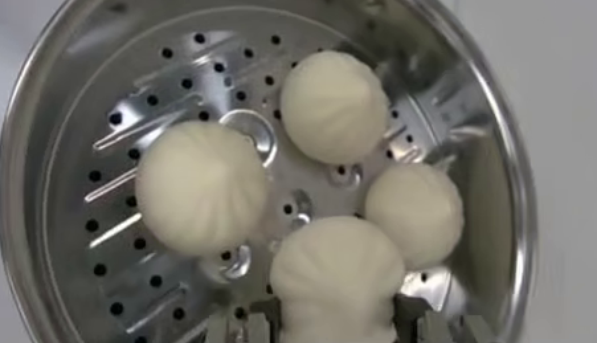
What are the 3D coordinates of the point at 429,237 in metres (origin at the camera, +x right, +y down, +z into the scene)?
(0.087, 0.044, 0.284)

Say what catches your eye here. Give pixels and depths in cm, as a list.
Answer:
- bun (338,276): 21.6 cm

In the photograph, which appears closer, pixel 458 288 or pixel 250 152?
pixel 250 152

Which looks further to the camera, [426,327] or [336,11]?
[336,11]

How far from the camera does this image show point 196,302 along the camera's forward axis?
0.843 ft

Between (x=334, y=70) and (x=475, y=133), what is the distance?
11.0 centimetres

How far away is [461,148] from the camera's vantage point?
1.033 feet

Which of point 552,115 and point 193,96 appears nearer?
point 193,96

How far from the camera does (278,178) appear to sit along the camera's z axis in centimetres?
29.7

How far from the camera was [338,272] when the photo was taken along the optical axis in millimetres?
217

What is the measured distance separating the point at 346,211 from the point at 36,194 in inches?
7.38

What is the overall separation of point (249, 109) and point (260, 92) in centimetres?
1.6

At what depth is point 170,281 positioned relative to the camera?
255 mm

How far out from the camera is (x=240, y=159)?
235mm

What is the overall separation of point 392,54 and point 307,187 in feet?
0.397

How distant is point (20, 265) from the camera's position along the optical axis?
0.170 m

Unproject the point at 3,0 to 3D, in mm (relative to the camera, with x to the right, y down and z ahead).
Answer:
(-258, -148, 404)

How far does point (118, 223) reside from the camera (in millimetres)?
252
